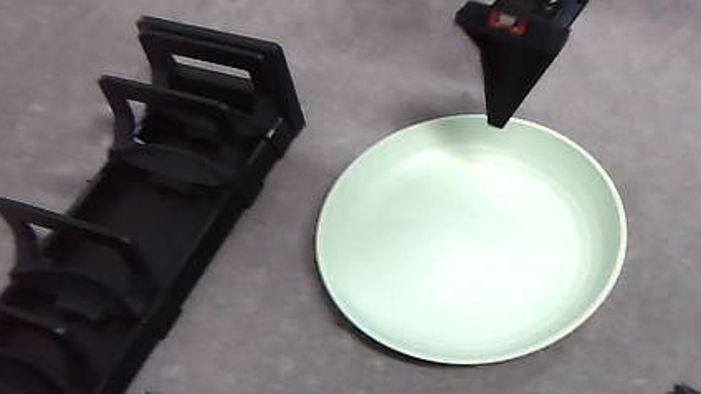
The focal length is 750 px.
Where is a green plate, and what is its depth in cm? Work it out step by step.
Location: (472, 237)
Opposite edges: (316, 239), (625, 239)
Span in pixels = 625 - 316 = 309 px
Actual span ≈ 20.3 cm
Distance = focal length * actual span / span in pixels = 750 * 20.3 / 309 = 49.3 cm
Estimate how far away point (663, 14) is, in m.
0.618
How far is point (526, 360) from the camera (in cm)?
45.8
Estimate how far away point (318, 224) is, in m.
0.536
